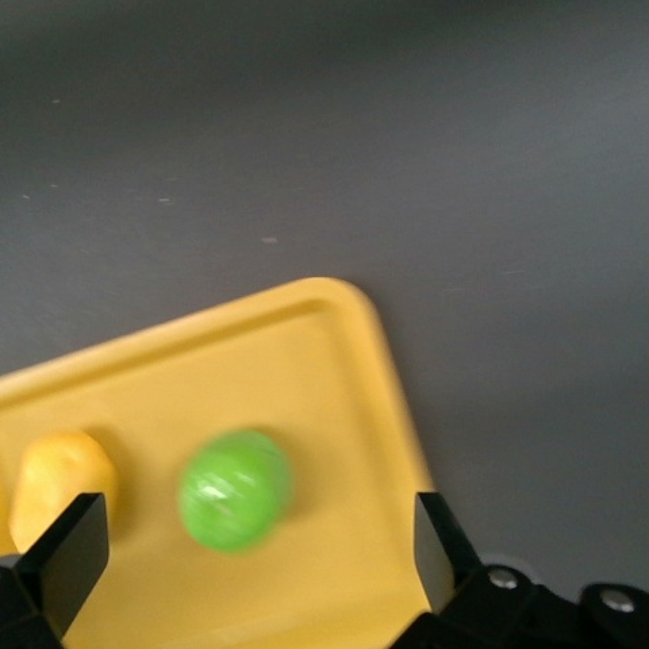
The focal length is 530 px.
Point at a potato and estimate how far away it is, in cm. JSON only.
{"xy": [64, 490], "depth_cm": 33.9}
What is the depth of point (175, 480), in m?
0.39
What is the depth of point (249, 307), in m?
0.35
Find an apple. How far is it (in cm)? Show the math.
Position in the image: (235, 490)
Edges: (193, 537), (275, 443)
Apparent span = √((275 - 193)² + (537 - 443)²) = 125 px
True span ≈ 8.1 cm
Depth = focal length × true span / apparent span = 530 × 8.1 / 125 = 34.3 cm
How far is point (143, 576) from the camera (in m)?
0.40
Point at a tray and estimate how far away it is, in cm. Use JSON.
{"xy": [161, 338], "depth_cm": 35.4}
